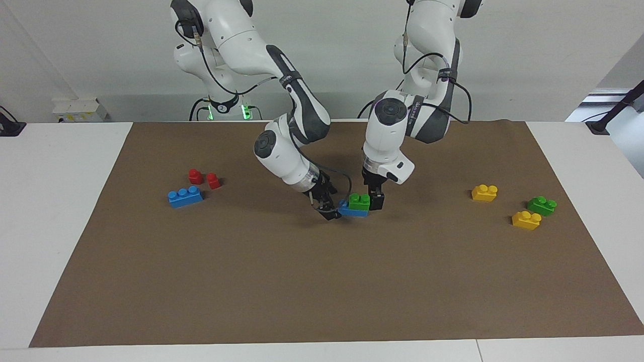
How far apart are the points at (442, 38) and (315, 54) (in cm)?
108.6
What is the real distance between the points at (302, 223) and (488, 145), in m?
0.779
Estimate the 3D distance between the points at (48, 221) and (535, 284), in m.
1.469
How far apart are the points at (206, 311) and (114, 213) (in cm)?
45.1
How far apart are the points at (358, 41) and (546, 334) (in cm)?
147.6
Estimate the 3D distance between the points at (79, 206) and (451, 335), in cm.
117.5
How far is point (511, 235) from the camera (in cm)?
96.5
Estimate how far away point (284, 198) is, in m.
1.028
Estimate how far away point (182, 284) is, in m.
0.859
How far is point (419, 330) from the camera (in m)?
0.798
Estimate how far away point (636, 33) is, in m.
1.701
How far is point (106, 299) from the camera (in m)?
0.830
